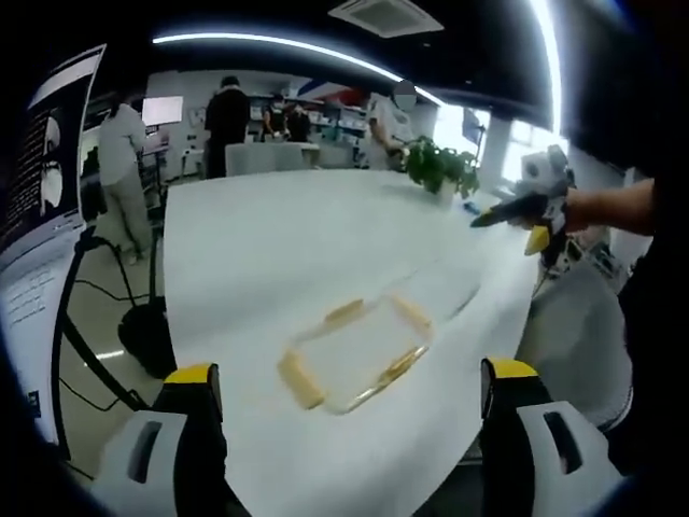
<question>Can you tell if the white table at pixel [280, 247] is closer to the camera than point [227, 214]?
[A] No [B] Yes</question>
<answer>B</answer>
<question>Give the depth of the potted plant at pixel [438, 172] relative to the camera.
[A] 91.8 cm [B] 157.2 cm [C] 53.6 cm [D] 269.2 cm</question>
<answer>A</answer>
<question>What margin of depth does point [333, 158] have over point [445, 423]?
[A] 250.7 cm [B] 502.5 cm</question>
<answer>A</answer>
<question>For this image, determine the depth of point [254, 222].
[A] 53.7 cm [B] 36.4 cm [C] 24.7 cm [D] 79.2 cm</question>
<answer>A</answer>
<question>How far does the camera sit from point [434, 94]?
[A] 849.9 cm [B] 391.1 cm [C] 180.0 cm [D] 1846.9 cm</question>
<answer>B</answer>
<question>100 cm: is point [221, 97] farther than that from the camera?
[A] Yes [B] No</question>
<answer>A</answer>
